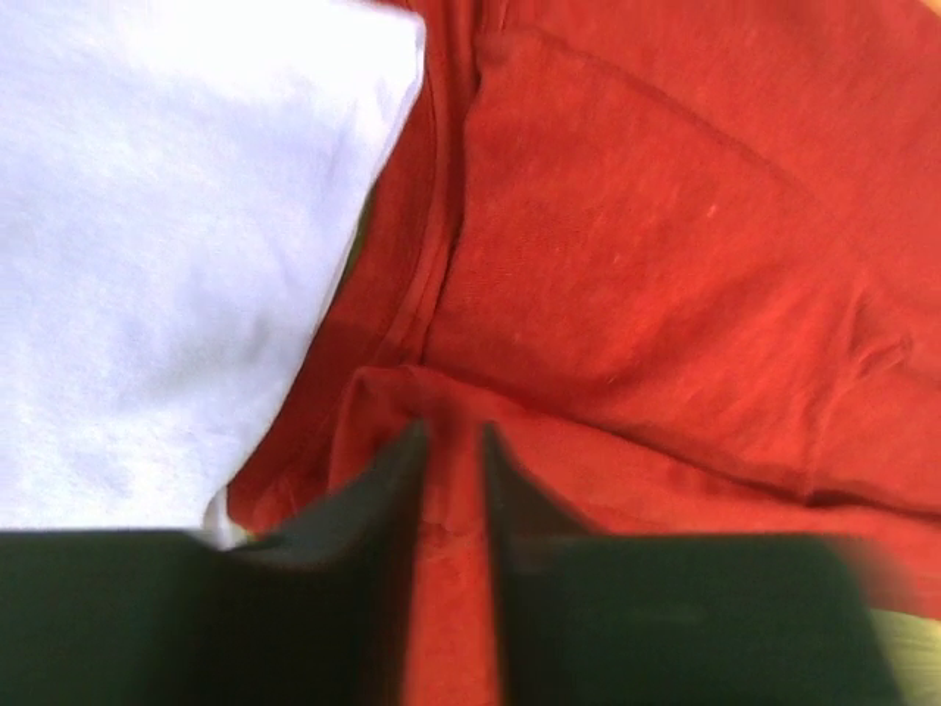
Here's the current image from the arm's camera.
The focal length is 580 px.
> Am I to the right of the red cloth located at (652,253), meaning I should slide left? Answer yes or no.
no
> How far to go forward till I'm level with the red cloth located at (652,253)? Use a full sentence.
The approach-axis offset between the TCP and the red cloth located at (652,253) is 7.9 centimetres.
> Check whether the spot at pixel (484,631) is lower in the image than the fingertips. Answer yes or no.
Yes.
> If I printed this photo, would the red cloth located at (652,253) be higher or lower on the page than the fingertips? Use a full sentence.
In the photo, the red cloth located at (652,253) appears higher than the fingertips.
